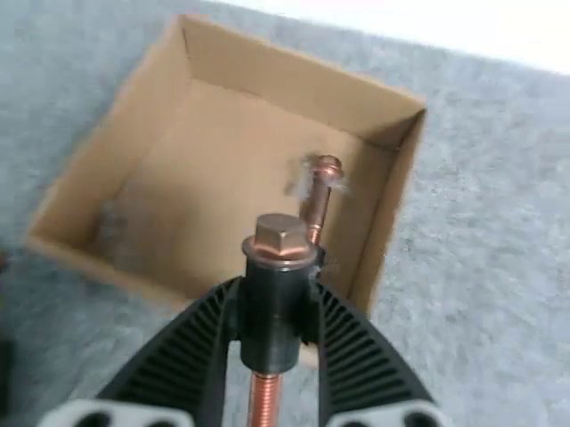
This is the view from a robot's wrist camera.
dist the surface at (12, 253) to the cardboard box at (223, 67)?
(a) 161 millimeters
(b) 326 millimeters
(a) 161 millimeters
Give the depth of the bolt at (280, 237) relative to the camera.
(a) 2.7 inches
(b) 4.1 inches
(b) 4.1 inches
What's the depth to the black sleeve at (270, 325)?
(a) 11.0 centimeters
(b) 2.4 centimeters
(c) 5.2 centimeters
(a) 11.0 centimeters
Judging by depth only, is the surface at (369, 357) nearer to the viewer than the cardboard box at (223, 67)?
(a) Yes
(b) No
(a) Yes
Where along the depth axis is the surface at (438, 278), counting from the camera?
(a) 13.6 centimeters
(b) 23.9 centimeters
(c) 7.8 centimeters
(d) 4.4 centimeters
(b) 23.9 centimeters
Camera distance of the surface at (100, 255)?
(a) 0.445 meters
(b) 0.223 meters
(b) 0.223 meters
